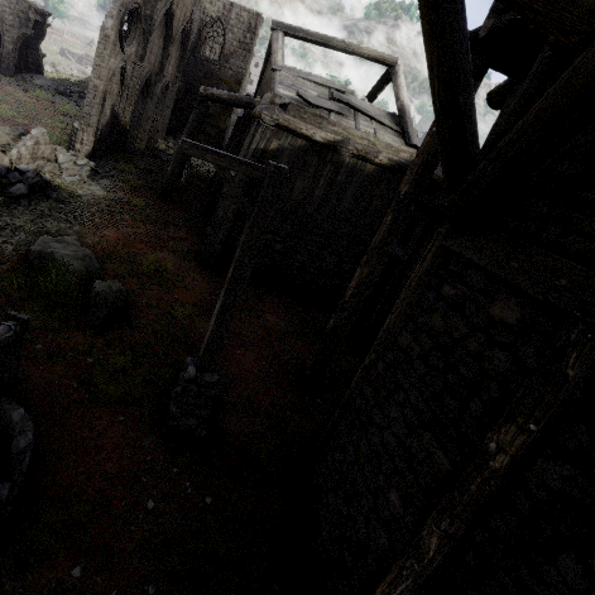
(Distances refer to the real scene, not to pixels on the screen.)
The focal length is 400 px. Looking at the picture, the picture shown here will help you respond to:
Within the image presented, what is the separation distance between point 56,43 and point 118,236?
78182 mm

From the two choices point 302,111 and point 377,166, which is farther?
point 377,166

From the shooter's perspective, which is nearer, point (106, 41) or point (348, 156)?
point (348, 156)

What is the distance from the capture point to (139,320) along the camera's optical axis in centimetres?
913

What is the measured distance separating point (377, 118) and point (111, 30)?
1181 cm

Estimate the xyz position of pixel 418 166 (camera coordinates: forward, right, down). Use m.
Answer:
(7.26, 2.14, -2.38)

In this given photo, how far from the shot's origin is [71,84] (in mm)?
36722

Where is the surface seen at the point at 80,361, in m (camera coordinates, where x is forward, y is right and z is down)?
(7.34, -4.07, 1.18)

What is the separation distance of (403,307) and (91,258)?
797 centimetres

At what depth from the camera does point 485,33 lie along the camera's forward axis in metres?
5.70

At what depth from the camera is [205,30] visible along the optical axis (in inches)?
1127

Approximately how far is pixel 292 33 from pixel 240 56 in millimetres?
17713

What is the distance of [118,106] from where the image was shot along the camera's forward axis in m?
18.9

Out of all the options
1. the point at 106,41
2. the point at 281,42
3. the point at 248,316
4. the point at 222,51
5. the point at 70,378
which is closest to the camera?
the point at 70,378

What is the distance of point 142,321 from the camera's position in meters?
9.06

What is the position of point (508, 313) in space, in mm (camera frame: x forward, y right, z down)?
(4247, 2067, 135)

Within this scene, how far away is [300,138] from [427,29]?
7.96 m

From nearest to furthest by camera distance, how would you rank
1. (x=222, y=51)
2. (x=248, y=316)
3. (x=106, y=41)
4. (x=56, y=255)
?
(x=56, y=255) < (x=248, y=316) < (x=106, y=41) < (x=222, y=51)

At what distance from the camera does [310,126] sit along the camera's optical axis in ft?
38.9

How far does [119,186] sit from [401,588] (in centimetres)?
1584

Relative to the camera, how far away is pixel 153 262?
11.1 m

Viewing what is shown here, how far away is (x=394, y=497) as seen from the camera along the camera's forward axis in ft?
16.3

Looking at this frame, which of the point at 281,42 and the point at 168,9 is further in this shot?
the point at 168,9
